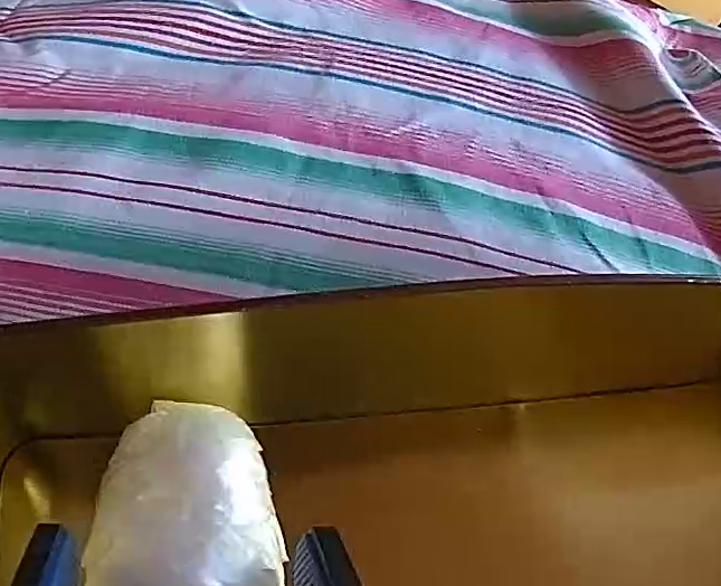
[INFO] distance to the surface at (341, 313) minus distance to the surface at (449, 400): -4 centimetres
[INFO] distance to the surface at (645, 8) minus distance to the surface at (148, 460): 29 centimetres
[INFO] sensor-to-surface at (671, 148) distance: 27 centimetres
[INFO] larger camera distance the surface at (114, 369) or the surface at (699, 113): The surface at (699, 113)
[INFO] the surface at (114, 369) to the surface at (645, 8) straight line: 43 centimetres
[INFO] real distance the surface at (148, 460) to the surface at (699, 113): 28 centimetres
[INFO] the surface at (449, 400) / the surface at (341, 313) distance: 5 centimetres
